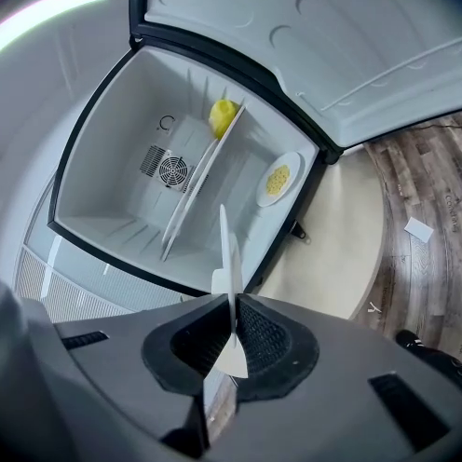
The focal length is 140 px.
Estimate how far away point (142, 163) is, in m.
0.354
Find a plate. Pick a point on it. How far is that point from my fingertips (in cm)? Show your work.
Where the fingertips would meet: at (225, 291), depth ~ 10.7 cm
Plate: at (292, 159), depth ~ 29.6 cm
Forward = object depth - fingertip depth = 29.6 - 10.7 = 18.9 cm
Right of the fingertips ~ 14.1 cm
Down from the fingertips ~ -20.6 cm
Total distance = sqrt(forward**2 + right**2 + down**2) = sqrt(18.9**2 + 14.1**2 + (-20.6)**2) = 31.3 cm
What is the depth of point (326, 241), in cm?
21.8
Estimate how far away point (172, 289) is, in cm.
24.9
